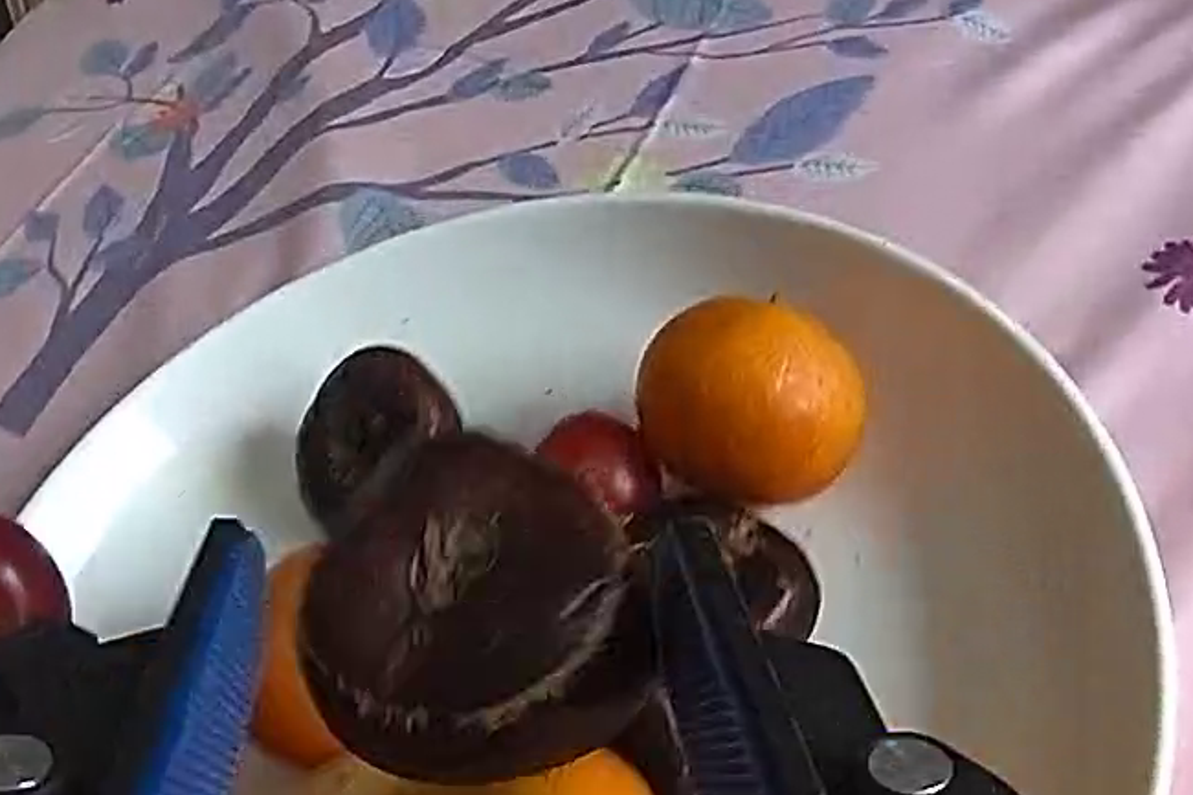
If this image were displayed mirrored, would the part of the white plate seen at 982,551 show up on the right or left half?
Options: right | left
left
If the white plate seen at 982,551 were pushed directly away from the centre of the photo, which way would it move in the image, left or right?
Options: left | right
right
